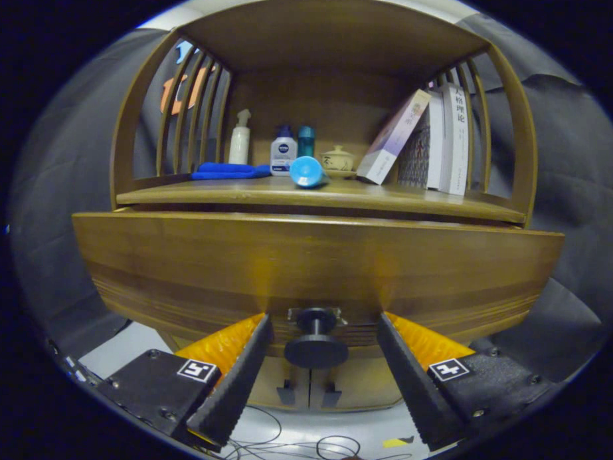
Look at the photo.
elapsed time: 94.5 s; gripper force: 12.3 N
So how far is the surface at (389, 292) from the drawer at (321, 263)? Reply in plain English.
I'd say 2.1 in.

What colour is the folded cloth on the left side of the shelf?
Bright blue

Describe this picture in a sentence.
A two-fingered gripper is in front of the dark knob of a wooden drawer, below an open shelf holding books, bottles, a small lidded pot and a blue cloth.

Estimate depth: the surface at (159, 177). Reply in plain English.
Around 11.0 in.

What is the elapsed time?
94.5 s

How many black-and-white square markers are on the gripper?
There are two square markers on the gripper.

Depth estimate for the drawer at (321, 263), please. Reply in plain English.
Roughly 5.0 in.

